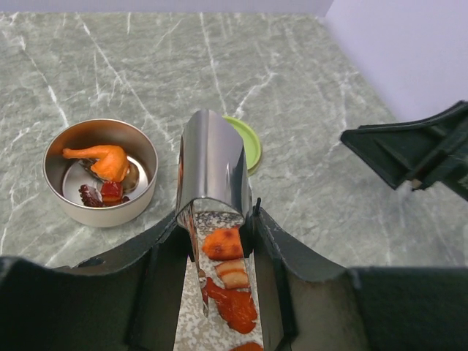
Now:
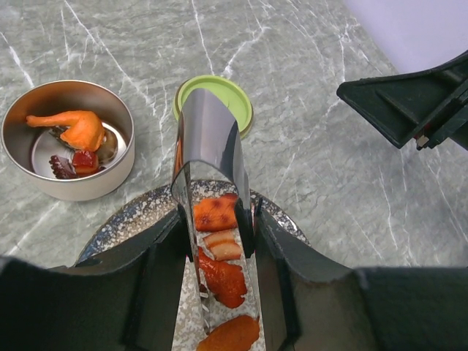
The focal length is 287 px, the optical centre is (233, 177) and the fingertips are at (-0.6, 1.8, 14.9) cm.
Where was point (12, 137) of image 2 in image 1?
[50, 166]
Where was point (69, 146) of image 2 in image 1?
[97, 177]
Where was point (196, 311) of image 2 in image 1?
[207, 336]
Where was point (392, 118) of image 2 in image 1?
[388, 163]
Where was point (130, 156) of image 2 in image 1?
[152, 187]
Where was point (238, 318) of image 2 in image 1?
[246, 345]
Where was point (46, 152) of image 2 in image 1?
[75, 181]
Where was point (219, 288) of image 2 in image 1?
[231, 315]
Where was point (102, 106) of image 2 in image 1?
[128, 141]
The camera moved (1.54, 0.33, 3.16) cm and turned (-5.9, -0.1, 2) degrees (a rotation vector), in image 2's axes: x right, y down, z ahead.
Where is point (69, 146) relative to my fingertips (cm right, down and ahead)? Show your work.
In image 1: (97, 177)
Lens distortion: small
Corrected for the turn = (97, 177) rotated by (5.9, 0.1, -2) degrees = (97, 152)
Shift in x = 97 − 69 = 28 px
Pixels from centre = 97 − 233 = -136 px
Depth = (focal length × move right − pixels from centre × move ahead) ÷ shift = (287 × 1.54 − (-136) × 3.16) ÷ 28 = (441.98 − (-429.76)) ÷ 28 = 871.74 ÷ 28 = 31.1 cm
Right of the camera = (x − centre x) × depth ÷ focal length = (69 − 233) × 31.1 ÷ 287 = -17.8 cm
Down from the camera = (y − centre y) × depth ÷ focal length = (146 − 177) × 31.1 ÷ 287 = -3.4 cm
From the fingertips = (right, down, depth) − fingertips = (-17.8, -3.4, 31.1) − (-0.6, 1.8, 14.9) = (-17.2, -5.2, 16.2) cm
Is that point where the fingertips would close? no
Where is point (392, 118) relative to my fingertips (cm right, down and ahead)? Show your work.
In image 1: (388, 163)
Lens distortion: small
Corrected for the turn = (388, 163) rotated by (5.9, 0.1, -2) degrees = (389, 128)
Shift in y = 128 − 118 = 10 px
Pixels from centre = 128 − 177 = -49 px
Depth = (focal length × move down − pixels from centre × move ahead) ÷ shift = (287 × 0.33 − (-49) × 3.16) ÷ 10 = (94.71 − (-154.84)) ÷ 10 = 249.55 ÷ 10 = 25.0 cm
Right of the camera ≈ 14.0 cm
Down from the camera ≈ -5.2 cm
From the fingertips = (right, down, depth) − fingertips = (14.0, -5.2, 25.0) − (-0.6, 1.8, 14.9) = (14.6, -7.0, 10.1) cm
Is that point where the fingertips would close? no
